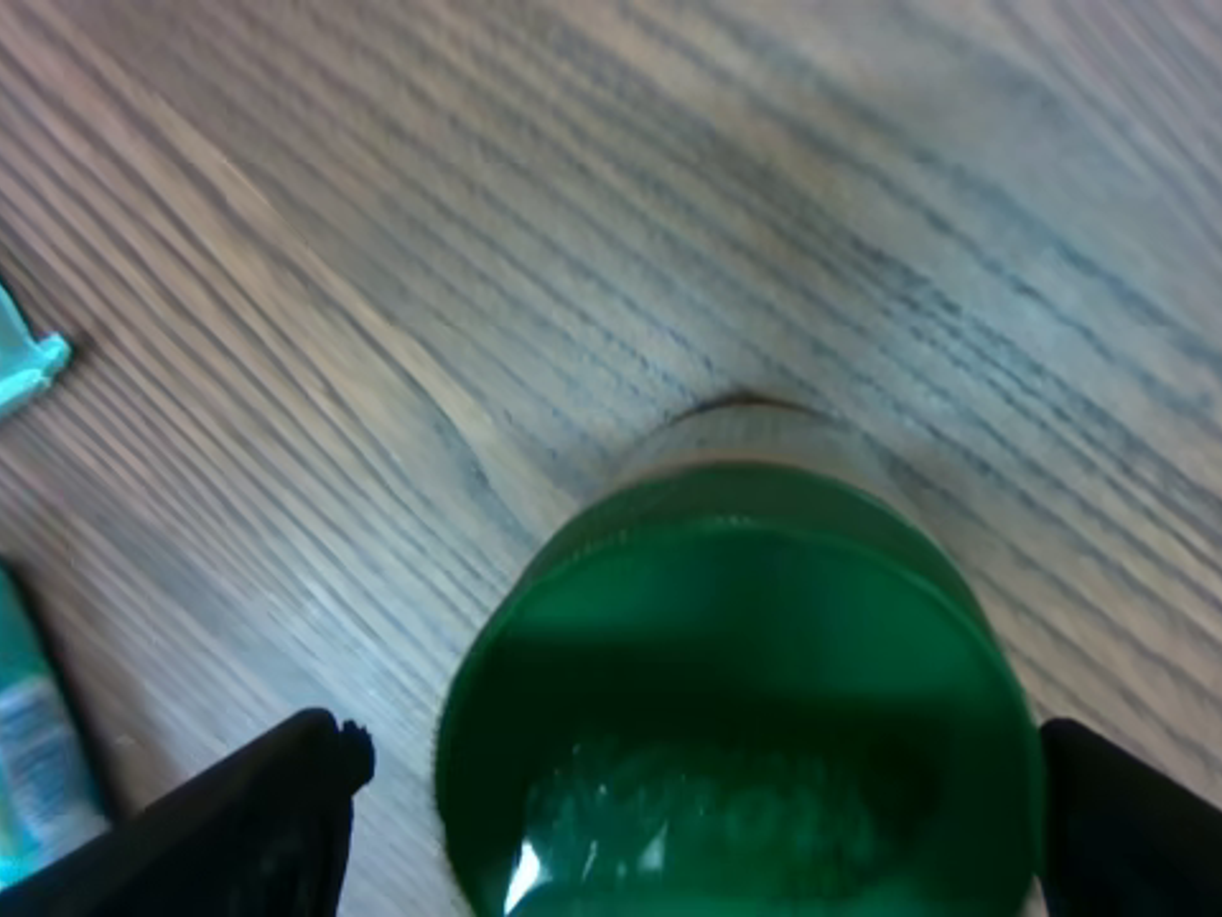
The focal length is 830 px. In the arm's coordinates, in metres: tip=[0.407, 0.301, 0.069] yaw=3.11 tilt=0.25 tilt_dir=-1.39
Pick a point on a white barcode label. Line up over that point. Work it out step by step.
White barcode label: pixel (29, 734)
Spot straight below the gripper: (706, 757)
Error right in the picture ≈ -0.149 m
Error up in the picture ≈ -0.041 m (measured in the arm's xy plane; from this camera angle, the point appears above the landing spot)
Picture right, in the arm's axes = (cos(yaw), sin(yaw)) = (cos(3.11), sin(3.11)) = (-1.000, 0.032)
Picture up, in the arm's axes = (-sin(yaw), cos(yaw)) = (-0.032, -1.000)
Move = error right · picture right + error up · picture up = -0.149 · (-1.000, 0.032) + (-0.041) · (-0.032, -1.000) = (0.150, 0.036) m
Goal = tip + move = (0.407, 0.301) + (0.150, 0.036) = (0.557, 0.337) m
Length of the move = √(0.150² + 0.036²) = 0.154 m
Already lined up (within 0.02 m)? 0.154 ≥ 0.02, so no
